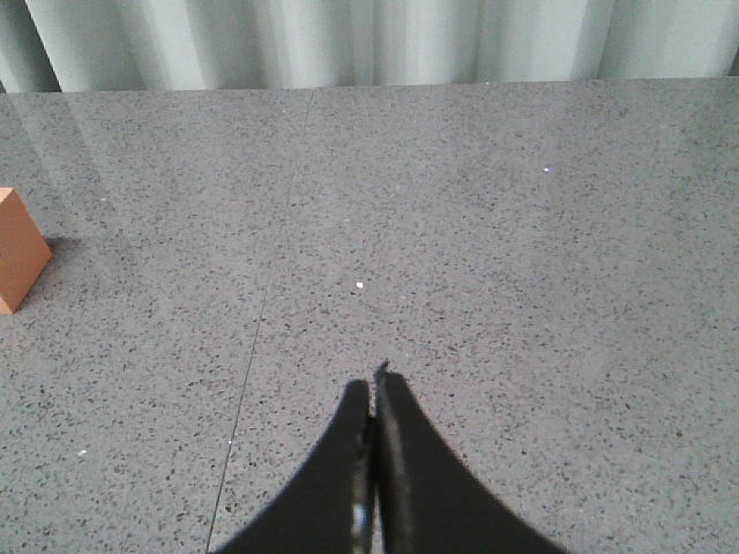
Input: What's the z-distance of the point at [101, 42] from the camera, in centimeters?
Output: 59.9cm
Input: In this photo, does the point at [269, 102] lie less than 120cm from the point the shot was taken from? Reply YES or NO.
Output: YES
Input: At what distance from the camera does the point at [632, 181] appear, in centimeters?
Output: 46.9cm
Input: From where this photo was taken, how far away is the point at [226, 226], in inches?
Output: 17.4in
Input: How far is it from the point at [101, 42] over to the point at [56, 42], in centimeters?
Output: 4.3cm
